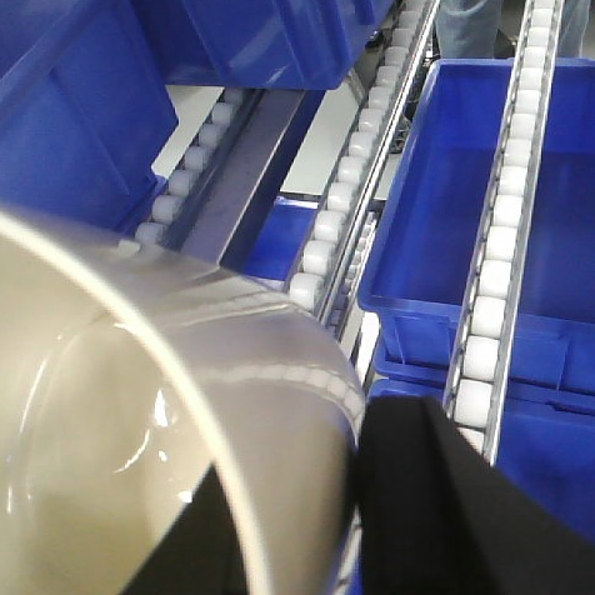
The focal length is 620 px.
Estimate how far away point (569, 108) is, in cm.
93.1
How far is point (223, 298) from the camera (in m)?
0.100
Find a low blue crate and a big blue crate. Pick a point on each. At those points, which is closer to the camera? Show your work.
Low blue crate: pixel (280, 41), depth ≈ 57.1 cm
Big blue crate: pixel (64, 138), depth ≈ 50.4 cm
Comparison: 50.4 < 57.1
Closer: big blue crate
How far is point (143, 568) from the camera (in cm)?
7.1
